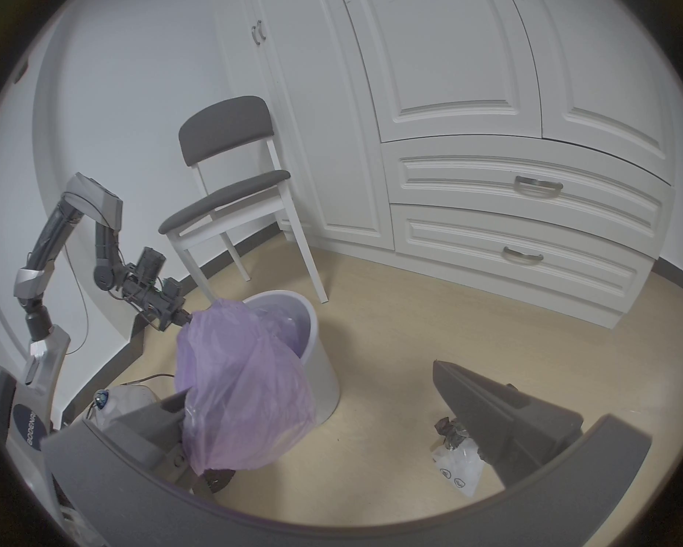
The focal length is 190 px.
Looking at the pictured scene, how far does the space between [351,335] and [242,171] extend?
1087 millimetres

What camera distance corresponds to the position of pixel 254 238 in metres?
1.249

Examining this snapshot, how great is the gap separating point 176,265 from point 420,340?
1307 millimetres

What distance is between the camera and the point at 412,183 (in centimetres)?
47.7

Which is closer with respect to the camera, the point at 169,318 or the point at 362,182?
the point at 169,318

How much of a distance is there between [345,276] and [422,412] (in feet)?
1.775

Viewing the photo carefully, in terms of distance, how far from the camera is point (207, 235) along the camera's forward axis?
433 mm

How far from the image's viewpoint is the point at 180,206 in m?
0.814

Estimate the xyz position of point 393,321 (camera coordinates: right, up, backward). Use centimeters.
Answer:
(15.0, -14.0, -53.1)

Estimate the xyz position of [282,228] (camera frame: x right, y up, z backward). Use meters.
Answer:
(-0.364, 0.278, -1.131)

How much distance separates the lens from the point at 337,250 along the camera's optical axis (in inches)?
36.08

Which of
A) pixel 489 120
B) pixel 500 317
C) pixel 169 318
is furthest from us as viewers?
pixel 500 317

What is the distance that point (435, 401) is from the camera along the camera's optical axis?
1.077 feet

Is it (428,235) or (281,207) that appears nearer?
(281,207)

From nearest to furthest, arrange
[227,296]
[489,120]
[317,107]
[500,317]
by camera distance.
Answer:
[489,120] < [500,317] < [317,107] < [227,296]

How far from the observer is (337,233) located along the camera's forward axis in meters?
0.823

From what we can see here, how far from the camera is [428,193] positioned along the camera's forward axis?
46.5 cm

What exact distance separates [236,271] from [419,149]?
3.582ft

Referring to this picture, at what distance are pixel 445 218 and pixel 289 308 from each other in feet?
1.513

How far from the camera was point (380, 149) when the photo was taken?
471 mm

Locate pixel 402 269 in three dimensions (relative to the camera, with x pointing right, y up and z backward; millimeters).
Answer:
(234, 16, -709)

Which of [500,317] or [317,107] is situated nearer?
[500,317]

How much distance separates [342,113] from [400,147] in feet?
0.709
